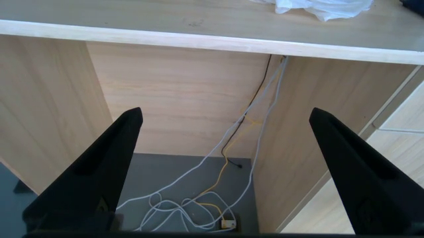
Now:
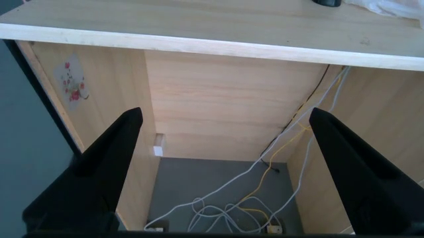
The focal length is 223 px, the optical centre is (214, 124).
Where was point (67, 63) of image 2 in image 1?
out of view
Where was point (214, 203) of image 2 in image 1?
[171, 197]
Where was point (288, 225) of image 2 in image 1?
[243, 219]
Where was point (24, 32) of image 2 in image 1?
out of view
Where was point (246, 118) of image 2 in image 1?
[199, 112]
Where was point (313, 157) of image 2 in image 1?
[266, 152]
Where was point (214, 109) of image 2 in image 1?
[165, 103]
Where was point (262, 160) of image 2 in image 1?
[225, 156]
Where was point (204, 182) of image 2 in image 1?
[164, 177]
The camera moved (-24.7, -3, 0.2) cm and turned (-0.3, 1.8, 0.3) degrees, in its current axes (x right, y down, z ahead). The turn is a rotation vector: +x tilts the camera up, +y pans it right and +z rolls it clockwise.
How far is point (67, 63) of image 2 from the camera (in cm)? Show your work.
Same point in image 1: out of view, so can't triangulate
Depth ≈ 33.9 cm
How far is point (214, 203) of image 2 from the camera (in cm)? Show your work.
Same point in image 1: (171, 197)
Lens distortion: small
Without the rotation = (171, 197) rotated by (0.3, -1.8, -0.3) degrees = (164, 196)
Disparity in x = 164 - 214 = -50 px
Pixels from centre = 164 - 214 = -50 px
Depth = (focal length × move right - pixels from centre × move ahead) / disparity = (223 × (-24.7) - (-50) × 0.2) / (-50) = (-5508.1 - (-10)) / (-50) = -5498.1 / (-50) = 110.0 cm
